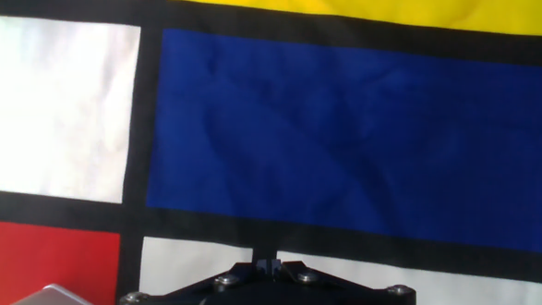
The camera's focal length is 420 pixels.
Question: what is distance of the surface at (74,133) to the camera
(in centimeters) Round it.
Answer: about 37 centimeters

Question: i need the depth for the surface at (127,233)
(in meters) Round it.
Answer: about 0.37 meters

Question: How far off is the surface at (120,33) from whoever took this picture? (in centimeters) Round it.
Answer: about 37 centimeters

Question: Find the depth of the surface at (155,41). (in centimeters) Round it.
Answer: about 37 centimeters

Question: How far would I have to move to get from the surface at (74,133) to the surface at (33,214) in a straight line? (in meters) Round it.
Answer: about 0.08 meters

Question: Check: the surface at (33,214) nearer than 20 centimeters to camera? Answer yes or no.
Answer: no

